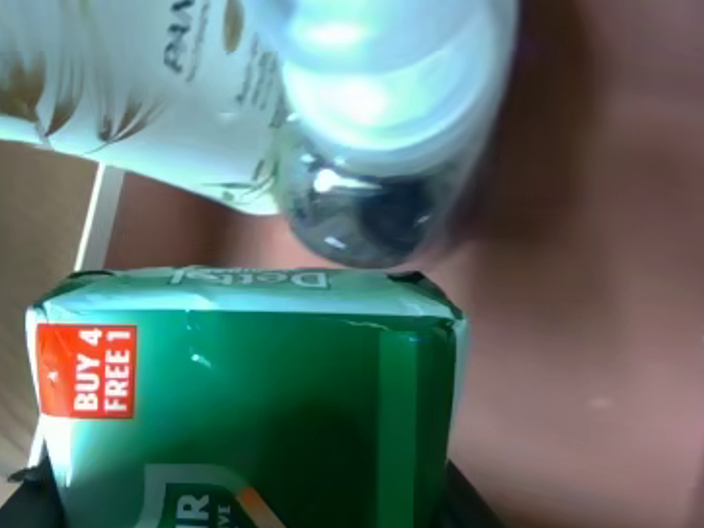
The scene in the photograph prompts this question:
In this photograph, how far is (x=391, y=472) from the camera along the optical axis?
0.076m

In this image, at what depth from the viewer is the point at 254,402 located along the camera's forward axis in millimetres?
73

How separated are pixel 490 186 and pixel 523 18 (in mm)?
63

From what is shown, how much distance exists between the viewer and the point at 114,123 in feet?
0.332

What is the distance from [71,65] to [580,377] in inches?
7.89

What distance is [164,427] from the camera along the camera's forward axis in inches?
2.84

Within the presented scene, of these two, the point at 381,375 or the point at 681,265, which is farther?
the point at 681,265

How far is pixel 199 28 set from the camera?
111 mm

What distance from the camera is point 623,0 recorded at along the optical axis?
0.242m

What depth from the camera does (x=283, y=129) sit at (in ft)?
0.487

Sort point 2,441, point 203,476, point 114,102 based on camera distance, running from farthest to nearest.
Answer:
point 2,441 > point 114,102 > point 203,476

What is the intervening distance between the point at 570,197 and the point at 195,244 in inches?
5.58

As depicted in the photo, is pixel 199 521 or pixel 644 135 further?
pixel 644 135

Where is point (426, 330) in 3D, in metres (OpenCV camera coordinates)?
(0.008, 0.008, 0.075)

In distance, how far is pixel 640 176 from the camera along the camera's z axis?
0.775 ft

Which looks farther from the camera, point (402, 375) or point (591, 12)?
point (591, 12)

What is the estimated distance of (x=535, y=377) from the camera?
235 millimetres

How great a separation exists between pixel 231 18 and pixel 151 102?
25 millimetres

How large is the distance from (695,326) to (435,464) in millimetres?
185

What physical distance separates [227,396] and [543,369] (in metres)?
0.182

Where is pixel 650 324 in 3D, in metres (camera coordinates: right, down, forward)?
(0.099, 0.021, 0.232)

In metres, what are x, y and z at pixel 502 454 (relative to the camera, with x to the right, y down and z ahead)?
(0.052, 0.068, 0.235)

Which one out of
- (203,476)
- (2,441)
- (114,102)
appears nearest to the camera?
(203,476)
